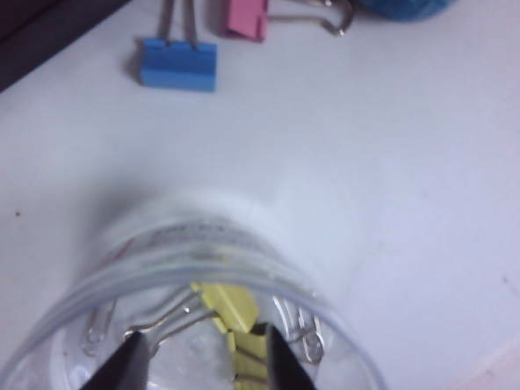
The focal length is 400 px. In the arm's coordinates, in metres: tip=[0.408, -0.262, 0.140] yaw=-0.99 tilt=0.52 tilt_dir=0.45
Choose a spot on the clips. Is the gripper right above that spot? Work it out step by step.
Clips: pixel (232, 306)
Where the gripper would land: (210, 285)
Error right in the picture ≈ 0.009 m
Error up in the picture ≈ -0.007 m
Picture right, in the arm's axes = (cos(yaw), sin(yaw)) = (cos(-0.99), sin(-0.99)) = (0.549, -0.836)
Picture up, in the arm's axes = (-sin(yaw), cos(yaw)) = (0.836, 0.549)
Move = error right × picture right + error up × picture up = 0.009 × (0.549, -0.836) + (-0.007) × (0.836, 0.549) = (-0.001, -0.011) m
Goal = tip + move = (0.408, -0.262) + (-0.001, -0.011) = (0.407, -0.273) m
Distance to move = √((-0.001)² + (-0.011)²) = 0.011 m
Lined up (within 0.02 m)? 0.011 < 0.02, so yes
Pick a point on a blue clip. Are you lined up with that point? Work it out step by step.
Blue clip: pixel (179, 64)
Where the gripper would land: (210, 285)
Error right in the picture ≈ -0.012 m
Error up in the picture ≈ 0.078 m
Picture right, in the arm's axes = (cos(yaw), sin(yaw)) = (cos(-0.99), sin(-0.99)) = (0.549, -0.836)
Picture up, in the arm's axes = (-sin(yaw), cos(yaw)) = (0.836, 0.549)
Move = error right × picture right + error up × picture up = -0.012 × (0.549, -0.836) + 0.078 × (0.836, 0.549) = (0.059, 0.053) m
Goal = tip + move = (0.408, -0.262) + (0.059, 0.053) = (0.467, -0.209) m
Distance to move = √(0.059² + 0.053²) = 0.079 m
Lined up (within 0.02 m)? 0.079 ≥ 0.02, so no
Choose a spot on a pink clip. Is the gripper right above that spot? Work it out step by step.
Pink clip: pixel (249, 3)
Where the gripper would land: (210, 285)
Error right in the picture ≈ 0.011 m
Error up in the picture ≈ 0.100 m
Picture right, in the arm's axes = (cos(yaw), sin(yaw)) = (cos(-0.99), sin(-0.99)) = (0.549, -0.836)
Picture up, in the arm's axes = (-sin(yaw), cos(yaw)) = (0.836, 0.549)
Move = error right × picture right + error up × picture up = 0.011 × (0.549, -0.836) + 0.100 × (0.836, 0.549) = (0.090, 0.046) m
Goal = tip + move = (0.408, -0.262) + (0.090, 0.046) = (0.498, -0.216) m
Distance to move = √(0.090² + 0.046²) = 0.101 m
Lined up (within 0.02 m)? 0.101 ≥ 0.02, so no
